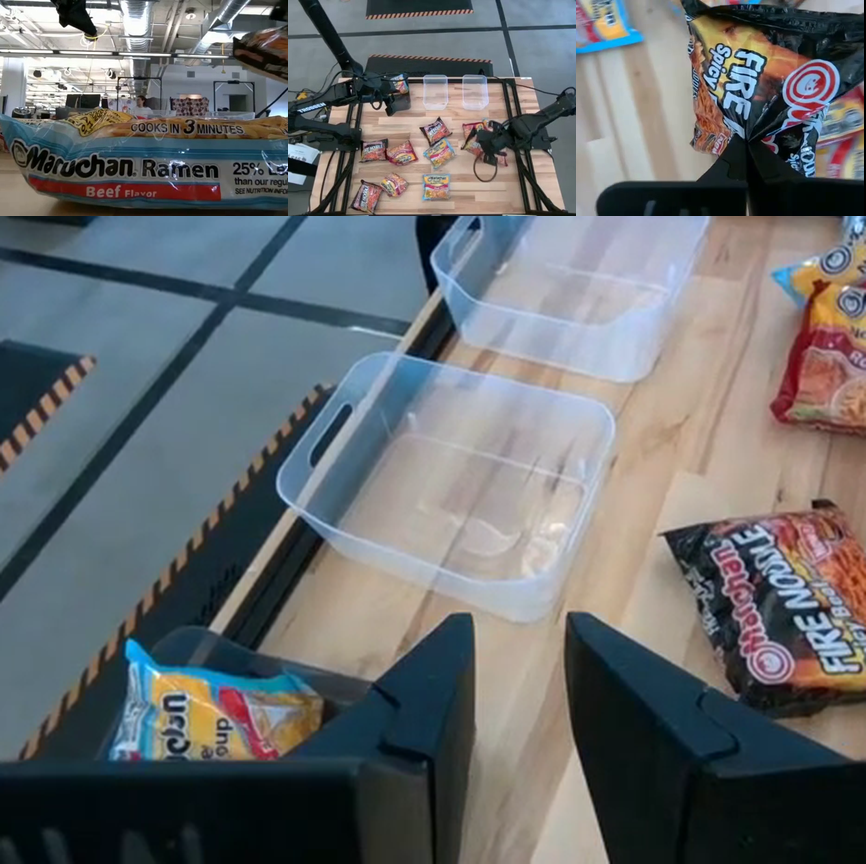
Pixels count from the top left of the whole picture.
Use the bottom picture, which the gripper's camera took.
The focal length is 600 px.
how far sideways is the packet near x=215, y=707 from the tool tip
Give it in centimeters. 14.5 centimeters to the left
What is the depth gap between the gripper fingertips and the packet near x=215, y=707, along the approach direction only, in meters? Roughly 0.179 meters
